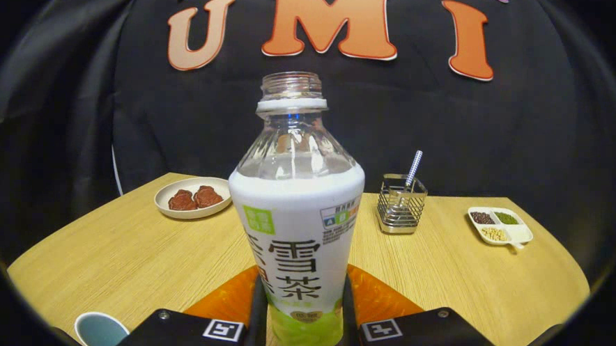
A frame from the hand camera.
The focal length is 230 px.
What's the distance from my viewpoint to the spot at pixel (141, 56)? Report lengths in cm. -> 67.5 centimetres.
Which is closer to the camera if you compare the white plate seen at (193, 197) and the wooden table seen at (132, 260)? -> The wooden table.
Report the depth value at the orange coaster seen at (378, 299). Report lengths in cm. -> 9.7 centimetres.
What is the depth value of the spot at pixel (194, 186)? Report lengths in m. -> 0.594 metres.
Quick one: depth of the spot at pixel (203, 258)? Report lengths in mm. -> 321 millimetres.
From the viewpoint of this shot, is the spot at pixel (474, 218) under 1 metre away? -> Yes.
